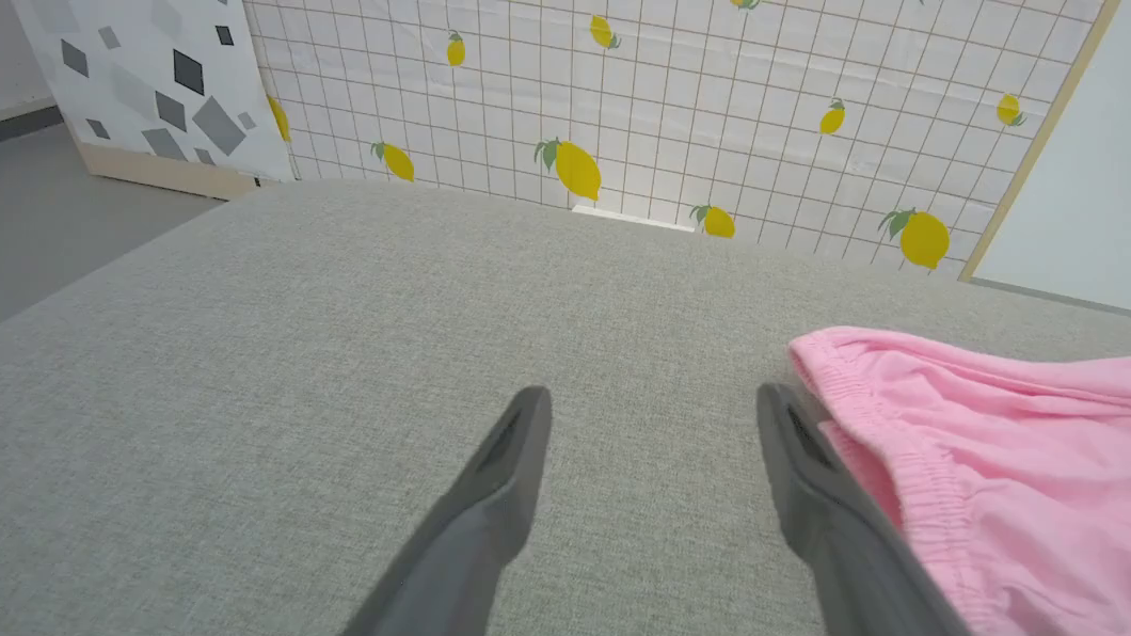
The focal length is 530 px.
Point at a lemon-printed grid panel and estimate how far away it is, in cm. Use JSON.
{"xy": [647, 107], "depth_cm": 74.6}
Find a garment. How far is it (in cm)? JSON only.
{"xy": [1105, 512], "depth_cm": 19.9}
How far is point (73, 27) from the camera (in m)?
0.81
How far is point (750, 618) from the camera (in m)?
0.17
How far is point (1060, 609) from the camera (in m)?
0.17
